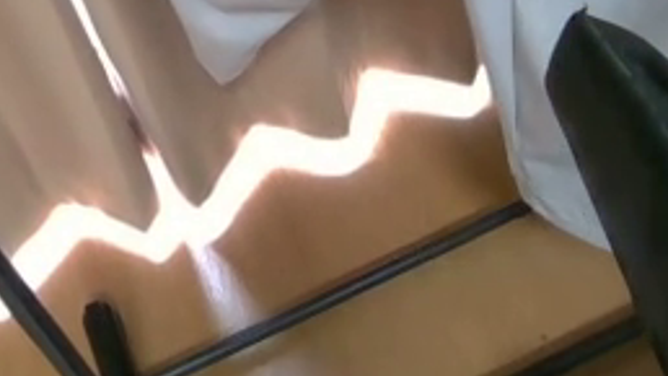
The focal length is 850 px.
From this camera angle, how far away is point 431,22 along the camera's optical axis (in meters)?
0.849

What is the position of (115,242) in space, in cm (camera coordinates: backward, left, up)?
(-87.7, 23.2, -5.8)

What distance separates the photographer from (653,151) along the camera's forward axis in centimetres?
13.0

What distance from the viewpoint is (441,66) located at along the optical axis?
3.013 ft

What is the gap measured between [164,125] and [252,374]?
256 mm

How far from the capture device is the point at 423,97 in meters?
0.950

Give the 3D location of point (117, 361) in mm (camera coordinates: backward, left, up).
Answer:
(-828, 214, -171)

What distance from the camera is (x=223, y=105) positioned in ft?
2.588

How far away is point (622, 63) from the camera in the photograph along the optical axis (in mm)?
141

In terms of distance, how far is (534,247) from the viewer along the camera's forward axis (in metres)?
0.873

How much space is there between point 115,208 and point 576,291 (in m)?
0.443

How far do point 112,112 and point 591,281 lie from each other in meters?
0.472

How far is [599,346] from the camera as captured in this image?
2.675ft

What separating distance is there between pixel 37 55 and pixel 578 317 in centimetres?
54.1

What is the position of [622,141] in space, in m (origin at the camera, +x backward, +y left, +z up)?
(-0.139, -0.043, 0.008)

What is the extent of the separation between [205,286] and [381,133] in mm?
256

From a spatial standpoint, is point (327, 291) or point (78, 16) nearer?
point (78, 16)

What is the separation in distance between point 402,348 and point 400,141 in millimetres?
231

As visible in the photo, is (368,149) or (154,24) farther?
(368,149)

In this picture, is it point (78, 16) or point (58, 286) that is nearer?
point (78, 16)

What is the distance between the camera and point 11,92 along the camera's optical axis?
0.675 m
